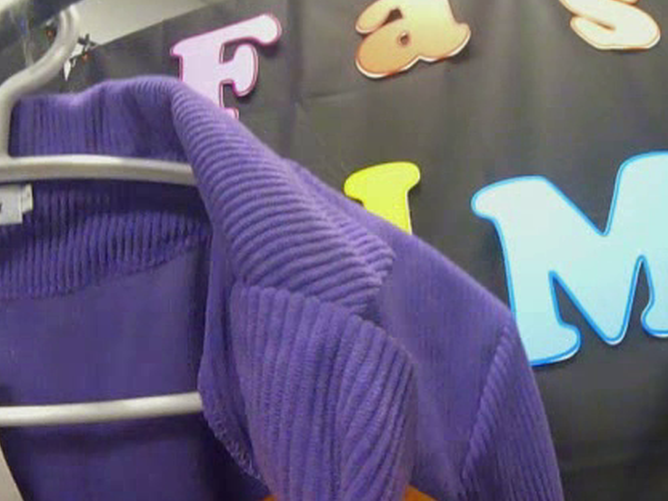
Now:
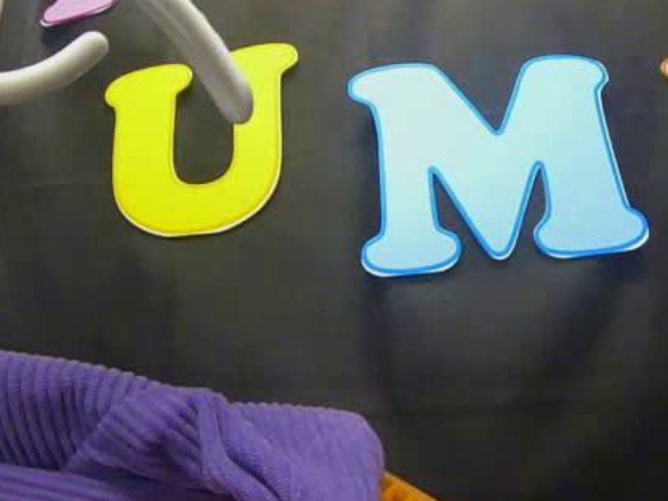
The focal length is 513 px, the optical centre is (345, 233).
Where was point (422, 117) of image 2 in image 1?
[538, 226]
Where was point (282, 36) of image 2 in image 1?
[403, 153]
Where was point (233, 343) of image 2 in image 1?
hidden
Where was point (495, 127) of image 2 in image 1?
[602, 228]
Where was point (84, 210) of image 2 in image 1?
hidden
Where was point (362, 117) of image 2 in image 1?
[486, 230]
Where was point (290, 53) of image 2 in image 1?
[413, 171]
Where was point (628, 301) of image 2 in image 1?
out of view
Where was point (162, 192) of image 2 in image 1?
hidden
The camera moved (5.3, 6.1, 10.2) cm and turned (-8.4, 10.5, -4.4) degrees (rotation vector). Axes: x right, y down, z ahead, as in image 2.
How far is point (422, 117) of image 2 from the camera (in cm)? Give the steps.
Same point in image 1: (538, 226)
Lens distortion: too large to triangulate
Estimated depth ≈ 64.7 cm
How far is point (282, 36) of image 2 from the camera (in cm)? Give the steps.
Same point in image 1: (403, 153)
Lens distortion: too large to triangulate
Estimated depth ≈ 73.2 cm
